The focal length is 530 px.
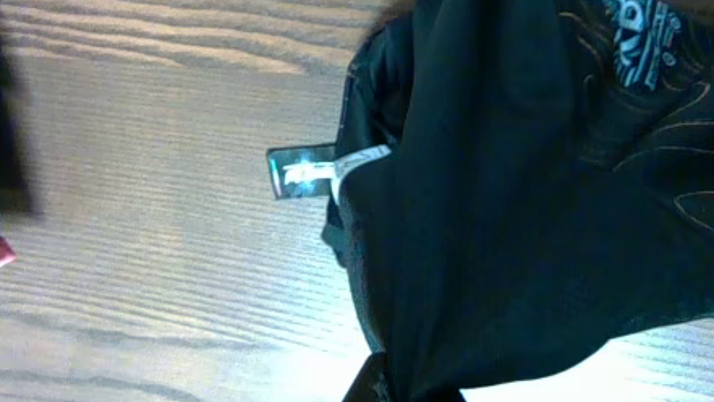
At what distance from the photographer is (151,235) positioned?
1.173 ft

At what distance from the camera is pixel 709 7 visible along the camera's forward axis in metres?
0.23

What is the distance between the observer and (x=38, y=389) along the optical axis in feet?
1.42

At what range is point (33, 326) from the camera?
16.20 inches

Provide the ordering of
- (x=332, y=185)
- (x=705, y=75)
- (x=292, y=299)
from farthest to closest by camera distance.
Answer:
(x=292, y=299)
(x=332, y=185)
(x=705, y=75)

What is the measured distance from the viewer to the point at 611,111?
246 millimetres

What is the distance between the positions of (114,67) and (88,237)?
0.392ft

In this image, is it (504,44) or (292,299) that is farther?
(292,299)

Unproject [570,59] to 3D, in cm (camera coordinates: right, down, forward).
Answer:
(10.2, -6.7, 24.0)

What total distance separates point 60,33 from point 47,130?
64mm

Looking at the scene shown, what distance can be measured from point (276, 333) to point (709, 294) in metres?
0.26

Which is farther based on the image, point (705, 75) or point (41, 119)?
point (41, 119)

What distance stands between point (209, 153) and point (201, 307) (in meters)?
0.11

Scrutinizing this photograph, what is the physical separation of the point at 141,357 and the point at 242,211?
14.8 centimetres

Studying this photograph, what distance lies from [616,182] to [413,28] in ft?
0.41

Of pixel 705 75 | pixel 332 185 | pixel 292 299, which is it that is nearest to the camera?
pixel 705 75

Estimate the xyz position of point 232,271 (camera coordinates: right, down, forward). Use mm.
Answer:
(-80, 45, 350)

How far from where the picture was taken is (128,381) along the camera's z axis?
40.4cm

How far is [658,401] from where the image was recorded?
0.987 ft

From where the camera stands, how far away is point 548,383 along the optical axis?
0.32 meters

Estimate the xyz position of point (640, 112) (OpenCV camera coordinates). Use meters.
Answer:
(0.138, -0.043, 0.244)

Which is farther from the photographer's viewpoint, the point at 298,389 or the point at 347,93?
the point at 298,389

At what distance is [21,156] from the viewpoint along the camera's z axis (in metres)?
0.36
